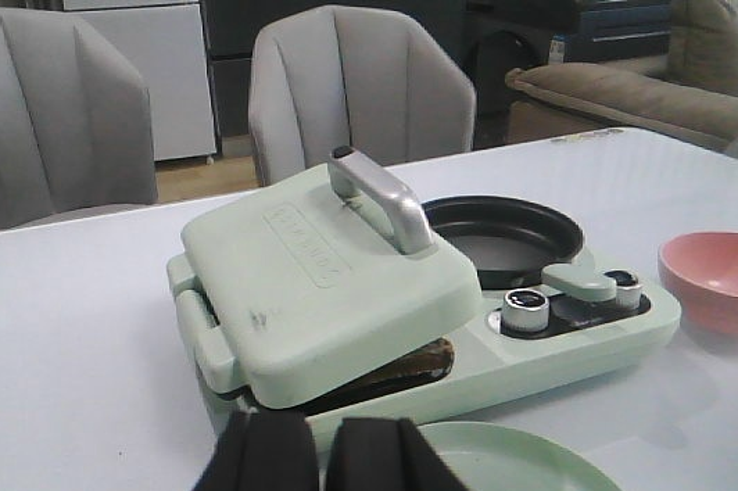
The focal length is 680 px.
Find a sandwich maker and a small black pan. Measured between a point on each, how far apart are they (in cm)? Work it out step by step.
Sandwich maker: pixel (332, 298), depth ≈ 44.1 cm
Small black pan: pixel (511, 236), depth ≈ 65.3 cm
Difference in the image plane ≈ 18.3 cm
Depth difference = 65.3 - 44.1 = 21.2 cm
Total distance = sqrt(difference in the image plane^2 + depth difference^2) = sqrt(18.3^2 + 21.2^2) = 28.0 cm
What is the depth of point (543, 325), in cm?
49.6
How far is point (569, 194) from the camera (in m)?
0.89
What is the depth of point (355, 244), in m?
0.48
